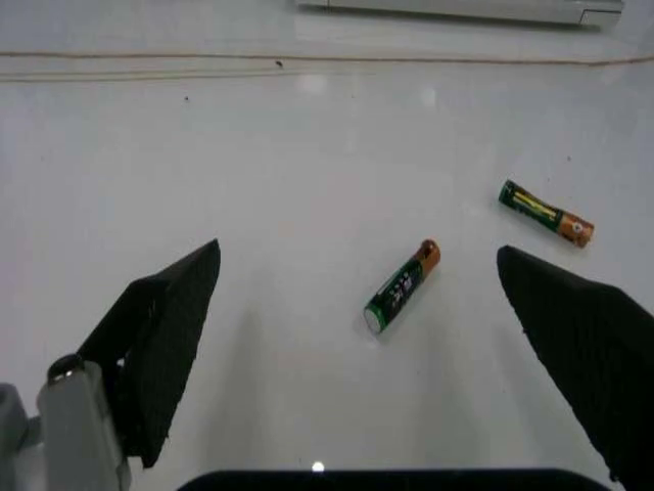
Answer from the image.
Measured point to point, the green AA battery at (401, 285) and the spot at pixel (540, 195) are 10.8 cm apart.
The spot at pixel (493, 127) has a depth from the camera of 22.1 cm.
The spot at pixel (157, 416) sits 7.7 cm from the camera.
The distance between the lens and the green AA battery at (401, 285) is 13.5 cm.
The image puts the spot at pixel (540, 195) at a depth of 18.5 cm.
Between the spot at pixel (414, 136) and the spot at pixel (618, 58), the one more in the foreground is the spot at pixel (414, 136).
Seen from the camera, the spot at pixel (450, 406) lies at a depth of 12.1 cm.
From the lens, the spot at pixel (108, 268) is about 15.3 cm away.
